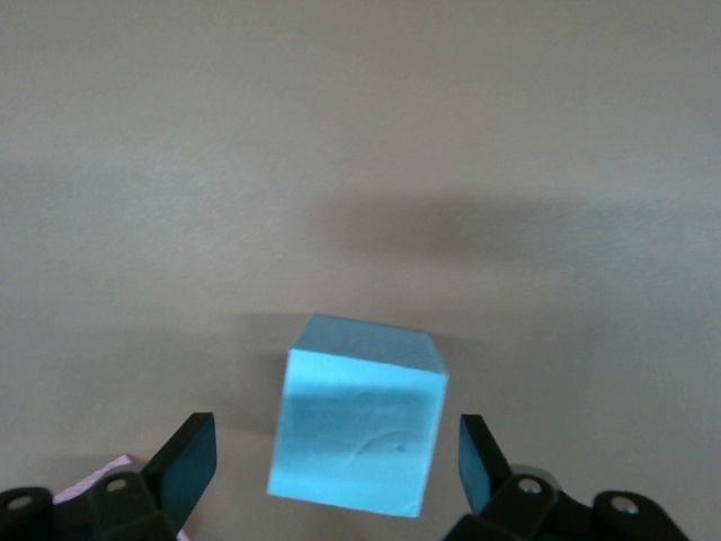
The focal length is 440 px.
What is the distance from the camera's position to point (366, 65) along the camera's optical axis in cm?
20.6

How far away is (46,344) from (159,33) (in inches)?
6.51

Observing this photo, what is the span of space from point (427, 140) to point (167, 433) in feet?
0.662

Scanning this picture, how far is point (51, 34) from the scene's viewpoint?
0.669 ft

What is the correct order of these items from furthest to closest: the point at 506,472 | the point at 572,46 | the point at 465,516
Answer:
the point at 572,46 → the point at 506,472 → the point at 465,516

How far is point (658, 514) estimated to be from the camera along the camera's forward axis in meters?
0.095

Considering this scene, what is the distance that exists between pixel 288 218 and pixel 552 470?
193 mm

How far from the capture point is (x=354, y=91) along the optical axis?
0.681 feet

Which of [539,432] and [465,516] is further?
[539,432]

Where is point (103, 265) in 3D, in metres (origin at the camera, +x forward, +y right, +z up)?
(0.218, -0.131, 0.005)

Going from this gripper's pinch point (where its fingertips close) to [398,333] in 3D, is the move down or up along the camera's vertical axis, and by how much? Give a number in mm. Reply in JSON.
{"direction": "up", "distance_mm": 34}

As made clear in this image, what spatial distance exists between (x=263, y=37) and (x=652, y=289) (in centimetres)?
22.8

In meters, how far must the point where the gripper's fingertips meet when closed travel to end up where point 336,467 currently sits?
0.013

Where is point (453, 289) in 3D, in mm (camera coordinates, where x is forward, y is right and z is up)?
(220, 45, -7)

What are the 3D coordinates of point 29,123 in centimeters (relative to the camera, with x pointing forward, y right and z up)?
(20.9, -16.1, 7.3)

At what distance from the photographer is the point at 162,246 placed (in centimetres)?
21.7

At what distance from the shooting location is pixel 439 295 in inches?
8.67

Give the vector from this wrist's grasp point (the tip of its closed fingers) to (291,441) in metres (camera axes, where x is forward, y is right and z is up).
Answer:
(0.003, -0.018, -0.001)

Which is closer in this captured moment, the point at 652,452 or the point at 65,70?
the point at 65,70

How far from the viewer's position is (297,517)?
23.7 centimetres

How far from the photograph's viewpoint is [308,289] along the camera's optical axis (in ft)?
0.721

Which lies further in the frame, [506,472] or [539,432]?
[539,432]

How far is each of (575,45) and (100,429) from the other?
0.307 meters

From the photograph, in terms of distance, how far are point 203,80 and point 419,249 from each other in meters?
0.132

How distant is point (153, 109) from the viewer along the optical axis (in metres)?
0.208

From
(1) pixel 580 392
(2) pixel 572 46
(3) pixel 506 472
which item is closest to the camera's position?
(3) pixel 506 472

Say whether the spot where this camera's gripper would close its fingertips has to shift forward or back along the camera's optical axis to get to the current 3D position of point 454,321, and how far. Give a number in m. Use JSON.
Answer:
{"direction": "forward", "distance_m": 0.058}
